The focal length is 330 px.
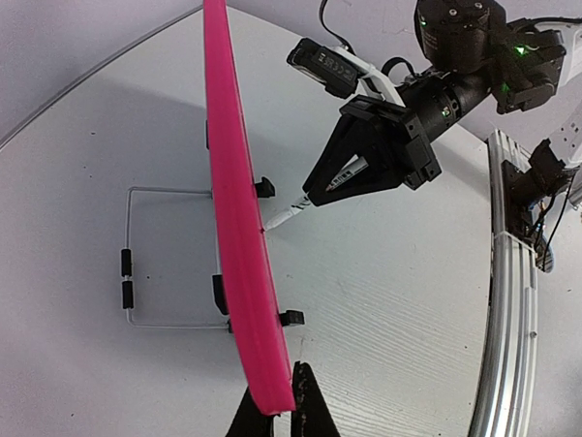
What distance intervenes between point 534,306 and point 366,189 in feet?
1.31

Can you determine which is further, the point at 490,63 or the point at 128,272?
the point at 128,272

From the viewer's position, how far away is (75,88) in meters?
0.40

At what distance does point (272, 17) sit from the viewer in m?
0.66

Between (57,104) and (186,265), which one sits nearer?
(186,265)

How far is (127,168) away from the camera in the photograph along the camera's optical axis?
1.197ft

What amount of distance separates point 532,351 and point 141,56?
78.5 centimetres

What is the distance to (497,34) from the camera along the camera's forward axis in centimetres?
20.7

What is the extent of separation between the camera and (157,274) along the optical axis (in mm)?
316

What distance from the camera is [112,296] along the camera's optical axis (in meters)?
0.29

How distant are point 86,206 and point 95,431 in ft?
0.78

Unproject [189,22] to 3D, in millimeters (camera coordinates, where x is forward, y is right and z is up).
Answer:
(564, -205, 394)

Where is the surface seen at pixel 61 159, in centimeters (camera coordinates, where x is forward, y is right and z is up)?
(34.2, -28.9, 7.2)

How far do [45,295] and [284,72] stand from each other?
1.641 feet

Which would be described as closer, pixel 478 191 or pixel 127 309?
pixel 127 309

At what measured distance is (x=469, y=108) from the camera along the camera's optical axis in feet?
0.84

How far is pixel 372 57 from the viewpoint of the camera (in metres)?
0.63

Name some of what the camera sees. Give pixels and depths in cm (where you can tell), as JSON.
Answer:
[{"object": "marker", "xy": [290, 211], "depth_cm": 29.3}, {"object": "wire stand", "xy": [129, 271]}]
